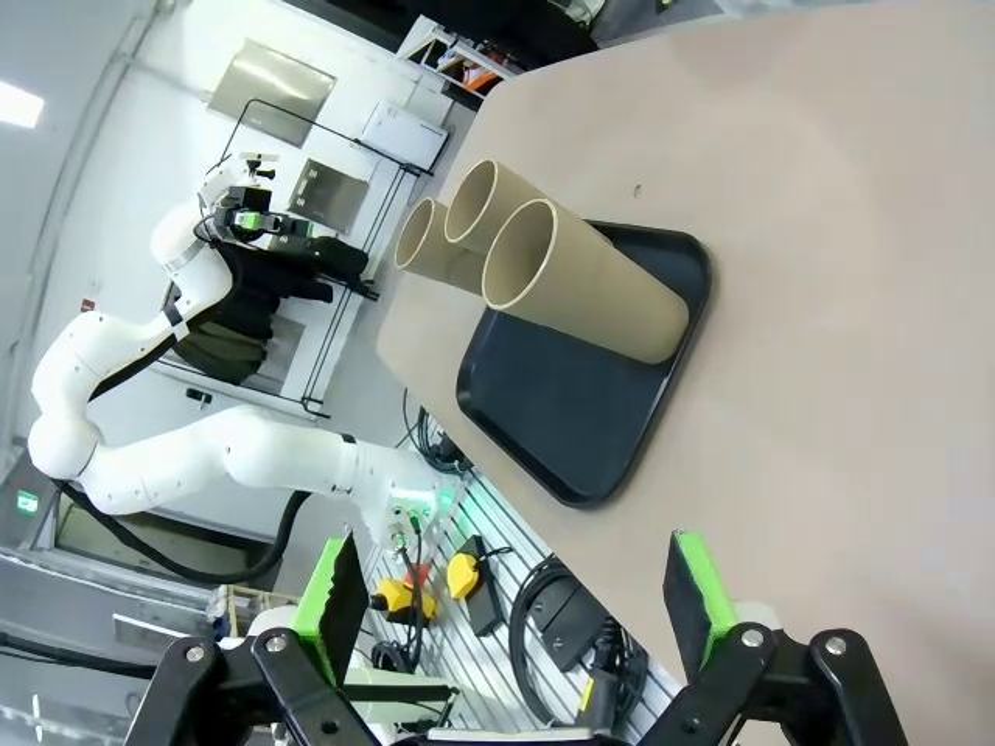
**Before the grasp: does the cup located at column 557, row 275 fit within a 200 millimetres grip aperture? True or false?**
True.

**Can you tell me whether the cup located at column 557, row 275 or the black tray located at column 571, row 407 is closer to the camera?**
I'd say the cup.

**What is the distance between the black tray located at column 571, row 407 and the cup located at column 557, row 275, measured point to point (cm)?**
Estimated: 20.6 centimetres.

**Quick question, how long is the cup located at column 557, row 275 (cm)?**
16.8 centimetres end to end.

